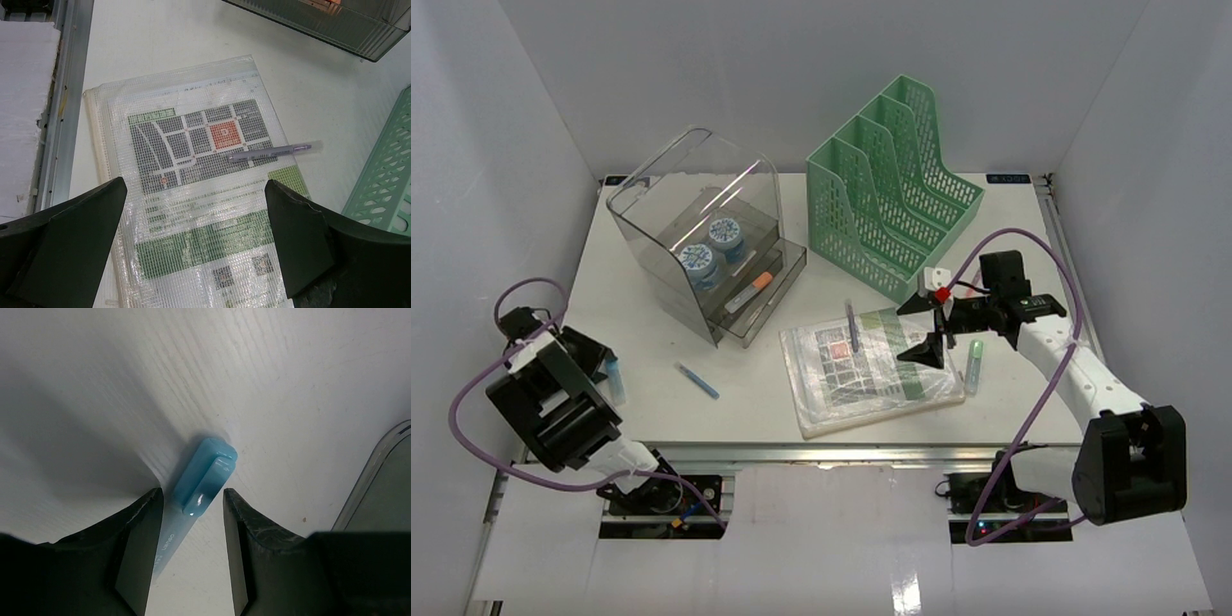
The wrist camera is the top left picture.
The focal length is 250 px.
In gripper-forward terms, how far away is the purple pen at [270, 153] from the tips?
approx. 11.7 cm
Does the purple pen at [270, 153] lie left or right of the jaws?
right
